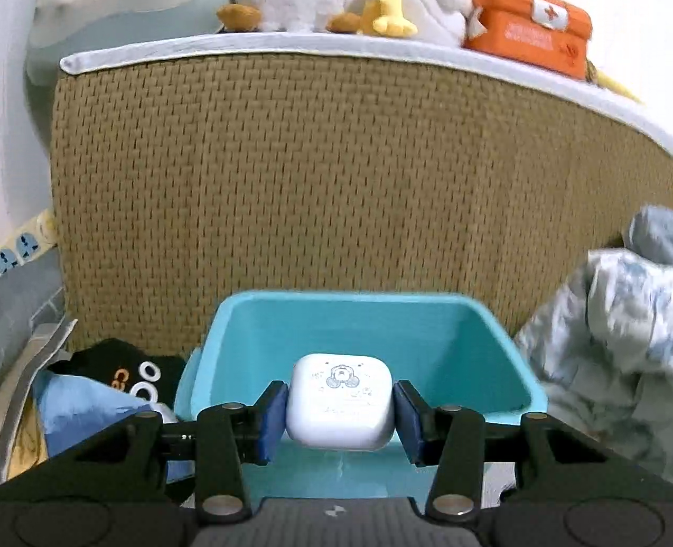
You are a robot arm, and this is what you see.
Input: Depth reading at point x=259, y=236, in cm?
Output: ~45 centimeters
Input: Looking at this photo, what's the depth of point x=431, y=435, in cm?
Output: ~9 centimeters
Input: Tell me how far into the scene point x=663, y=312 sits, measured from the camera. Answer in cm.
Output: ~28 centimeters
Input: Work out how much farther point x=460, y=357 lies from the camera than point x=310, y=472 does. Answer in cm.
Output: ~14 centimeters
